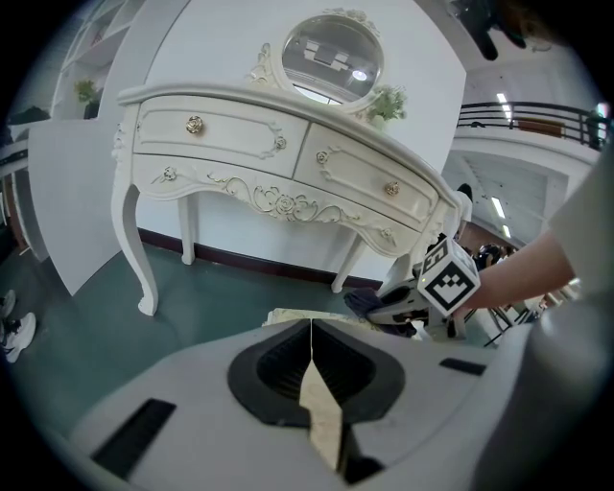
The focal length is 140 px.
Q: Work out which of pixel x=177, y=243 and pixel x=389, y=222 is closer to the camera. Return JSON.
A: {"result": "pixel x=389, y=222"}
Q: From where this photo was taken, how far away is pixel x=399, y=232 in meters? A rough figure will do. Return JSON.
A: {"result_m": 0.34}
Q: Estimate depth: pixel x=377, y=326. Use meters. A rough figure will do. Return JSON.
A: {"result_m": 0.25}
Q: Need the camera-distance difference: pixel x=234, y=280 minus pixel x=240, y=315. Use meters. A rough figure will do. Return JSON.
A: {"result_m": 0.15}
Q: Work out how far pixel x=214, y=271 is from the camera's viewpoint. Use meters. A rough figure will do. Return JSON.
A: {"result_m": 0.75}
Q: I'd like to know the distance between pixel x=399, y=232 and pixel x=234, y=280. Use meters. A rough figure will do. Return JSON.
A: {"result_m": 0.82}
